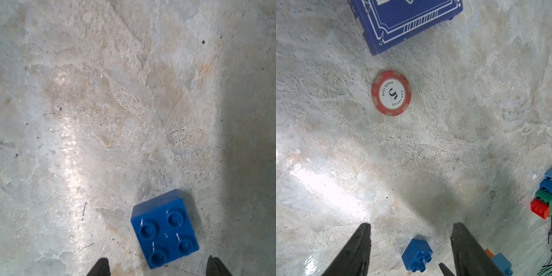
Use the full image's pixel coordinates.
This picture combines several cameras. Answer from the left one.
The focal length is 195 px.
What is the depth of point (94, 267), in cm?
9.2
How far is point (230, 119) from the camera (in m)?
0.125
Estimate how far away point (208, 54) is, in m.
0.120
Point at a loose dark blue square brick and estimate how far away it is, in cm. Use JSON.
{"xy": [164, 229], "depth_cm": 11.1}
